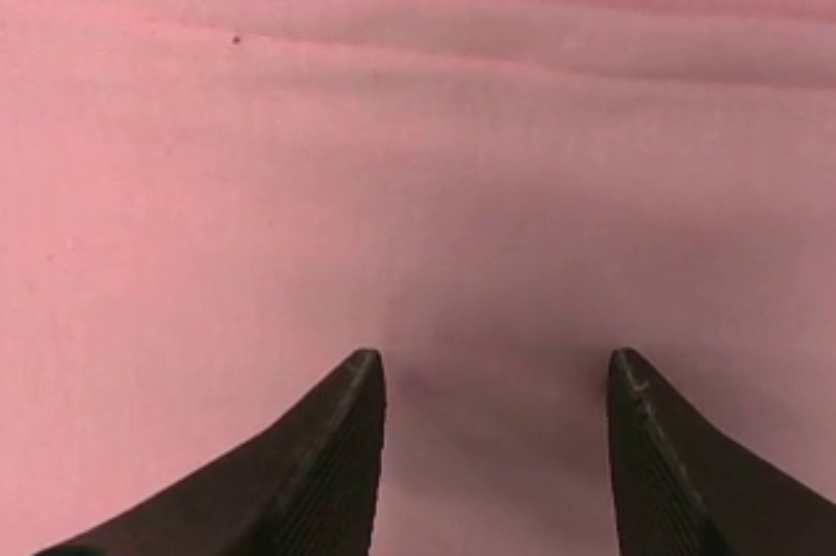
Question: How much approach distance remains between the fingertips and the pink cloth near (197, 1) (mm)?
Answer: About 40 mm along the axis.

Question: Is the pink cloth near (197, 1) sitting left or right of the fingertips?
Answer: Left, judging by the image.

